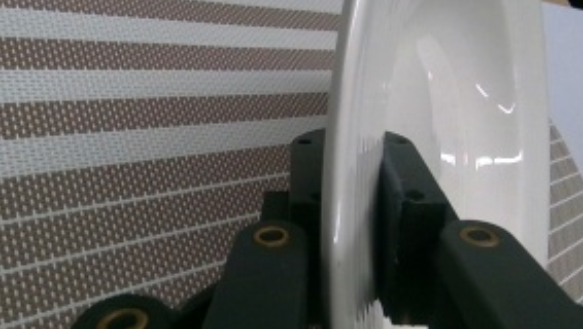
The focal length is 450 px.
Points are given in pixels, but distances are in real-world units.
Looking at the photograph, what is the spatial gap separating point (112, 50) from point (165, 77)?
19 millimetres

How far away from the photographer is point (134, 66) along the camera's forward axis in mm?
156

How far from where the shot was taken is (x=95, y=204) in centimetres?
13.0

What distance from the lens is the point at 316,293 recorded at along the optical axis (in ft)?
0.259

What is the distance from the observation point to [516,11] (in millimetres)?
188

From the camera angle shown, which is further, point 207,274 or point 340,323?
point 207,274

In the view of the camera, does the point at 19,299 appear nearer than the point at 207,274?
Yes

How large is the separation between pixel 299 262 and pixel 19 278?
83mm

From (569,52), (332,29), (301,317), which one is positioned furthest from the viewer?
(569,52)

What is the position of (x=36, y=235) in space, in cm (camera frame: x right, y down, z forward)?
(-6.7, 1.9, 11.9)

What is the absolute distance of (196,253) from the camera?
0.459 feet

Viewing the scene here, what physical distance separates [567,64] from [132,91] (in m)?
0.385

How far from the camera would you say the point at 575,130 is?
1.104 feet

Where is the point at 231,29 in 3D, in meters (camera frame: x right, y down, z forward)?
(-0.025, -0.056, 0.187)

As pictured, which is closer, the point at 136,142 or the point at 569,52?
the point at 136,142

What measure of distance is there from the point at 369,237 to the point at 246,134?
9.2 cm

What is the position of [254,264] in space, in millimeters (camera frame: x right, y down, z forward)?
(-6, 15, 69)

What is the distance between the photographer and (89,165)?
0.439 feet

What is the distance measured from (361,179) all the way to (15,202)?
0.094 metres

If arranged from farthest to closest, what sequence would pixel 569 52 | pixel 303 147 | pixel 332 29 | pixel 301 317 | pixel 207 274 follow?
pixel 569 52, pixel 332 29, pixel 207 274, pixel 303 147, pixel 301 317

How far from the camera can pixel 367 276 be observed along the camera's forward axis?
84 millimetres

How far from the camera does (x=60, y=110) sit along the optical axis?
0.136m

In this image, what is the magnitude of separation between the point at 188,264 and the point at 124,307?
0.076m
